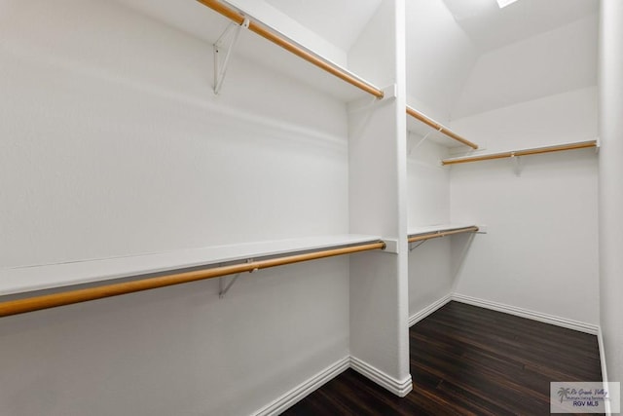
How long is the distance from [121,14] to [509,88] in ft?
9.93

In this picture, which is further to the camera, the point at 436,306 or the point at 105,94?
the point at 436,306

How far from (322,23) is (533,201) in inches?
97.3

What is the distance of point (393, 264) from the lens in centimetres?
144

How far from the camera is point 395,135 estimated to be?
4.63 feet

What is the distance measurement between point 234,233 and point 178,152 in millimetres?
421

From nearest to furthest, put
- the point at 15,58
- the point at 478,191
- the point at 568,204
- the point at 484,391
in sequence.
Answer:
the point at 15,58 → the point at 484,391 → the point at 568,204 → the point at 478,191

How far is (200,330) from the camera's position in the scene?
41.6 inches

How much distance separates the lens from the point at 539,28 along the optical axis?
2.00 metres

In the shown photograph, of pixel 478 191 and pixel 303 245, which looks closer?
pixel 303 245

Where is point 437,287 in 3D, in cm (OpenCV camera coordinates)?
(135, 85, 263)

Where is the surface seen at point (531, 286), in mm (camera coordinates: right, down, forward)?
(2109, 758, 2363)

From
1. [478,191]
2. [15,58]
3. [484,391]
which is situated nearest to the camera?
[15,58]

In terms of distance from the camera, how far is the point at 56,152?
786 mm

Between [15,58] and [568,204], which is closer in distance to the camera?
[15,58]

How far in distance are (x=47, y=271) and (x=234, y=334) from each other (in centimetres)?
73

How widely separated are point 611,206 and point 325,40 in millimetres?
1775

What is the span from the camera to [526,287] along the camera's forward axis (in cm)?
239

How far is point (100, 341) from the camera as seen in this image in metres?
0.84

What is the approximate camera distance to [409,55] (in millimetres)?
1891

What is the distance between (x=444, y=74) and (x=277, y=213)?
212cm

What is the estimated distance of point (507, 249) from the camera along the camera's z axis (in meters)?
2.49

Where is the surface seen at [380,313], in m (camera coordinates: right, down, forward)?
(0.42, 0.64, 1.50)
